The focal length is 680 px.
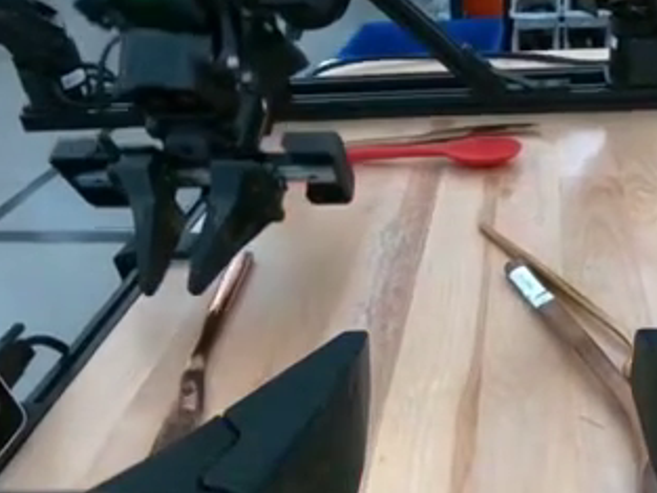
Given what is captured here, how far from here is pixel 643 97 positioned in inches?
23.10

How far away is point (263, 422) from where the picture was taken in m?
0.074

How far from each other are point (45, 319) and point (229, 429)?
2.041 metres

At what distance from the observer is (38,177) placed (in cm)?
280.6

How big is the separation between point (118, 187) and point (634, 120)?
43.1cm

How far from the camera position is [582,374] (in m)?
0.338

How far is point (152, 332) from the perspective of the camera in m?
0.439

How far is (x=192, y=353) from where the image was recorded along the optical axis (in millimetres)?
413

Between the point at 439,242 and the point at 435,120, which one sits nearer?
the point at 439,242

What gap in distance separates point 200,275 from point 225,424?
12.92 inches

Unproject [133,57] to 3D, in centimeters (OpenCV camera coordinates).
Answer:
(-10.5, -10.4, 39.2)

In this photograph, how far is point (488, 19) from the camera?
2.415 metres

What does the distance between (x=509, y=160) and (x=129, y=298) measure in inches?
11.90

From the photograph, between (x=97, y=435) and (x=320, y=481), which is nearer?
(x=320, y=481)

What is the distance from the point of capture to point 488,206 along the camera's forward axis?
496 mm

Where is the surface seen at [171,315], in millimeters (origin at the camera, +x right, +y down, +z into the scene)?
(-97, 44, 450)

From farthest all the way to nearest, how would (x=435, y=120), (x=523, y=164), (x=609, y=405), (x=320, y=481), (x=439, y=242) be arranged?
(x=435, y=120), (x=523, y=164), (x=439, y=242), (x=609, y=405), (x=320, y=481)

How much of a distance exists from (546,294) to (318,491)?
0.333 metres

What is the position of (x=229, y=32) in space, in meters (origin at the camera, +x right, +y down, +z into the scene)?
(-0.059, -0.132, 0.431)

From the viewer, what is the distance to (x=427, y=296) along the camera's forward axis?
419 mm

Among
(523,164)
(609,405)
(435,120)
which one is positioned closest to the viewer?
(609,405)

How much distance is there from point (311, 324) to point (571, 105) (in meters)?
0.354

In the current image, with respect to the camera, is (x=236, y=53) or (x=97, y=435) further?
(x=236, y=53)
